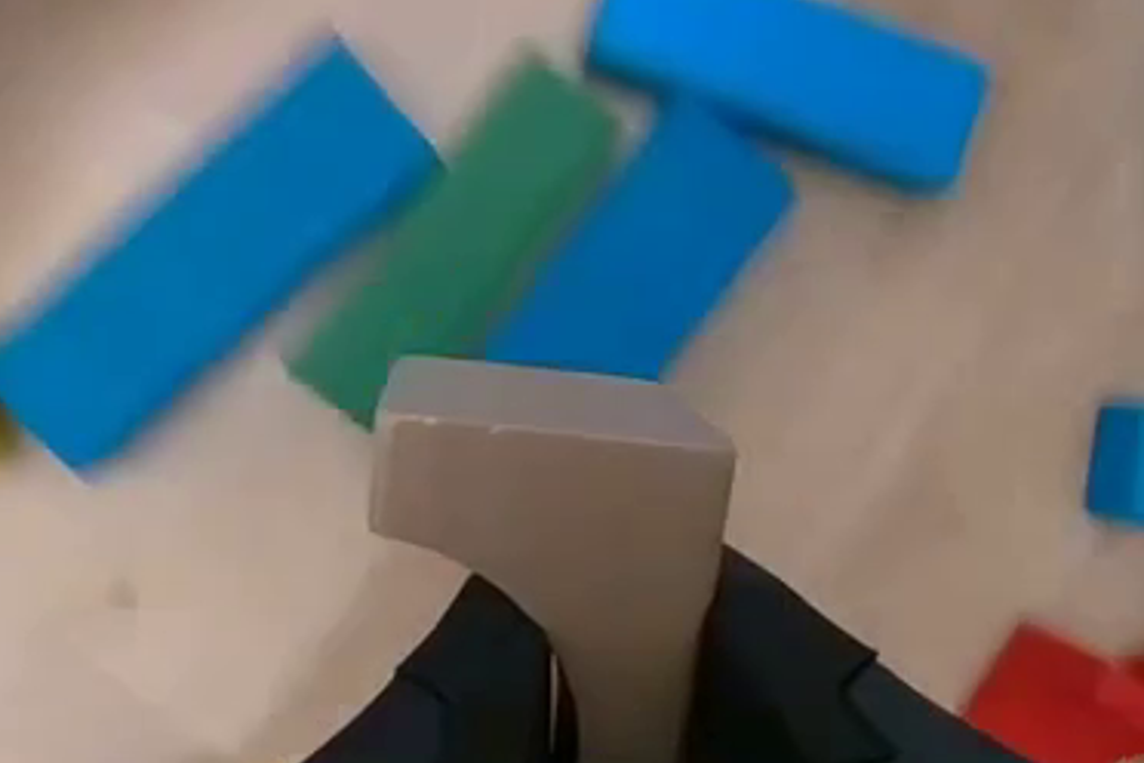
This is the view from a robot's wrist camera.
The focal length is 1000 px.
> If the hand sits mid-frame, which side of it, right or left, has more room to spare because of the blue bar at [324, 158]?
right
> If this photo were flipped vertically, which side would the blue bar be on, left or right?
left
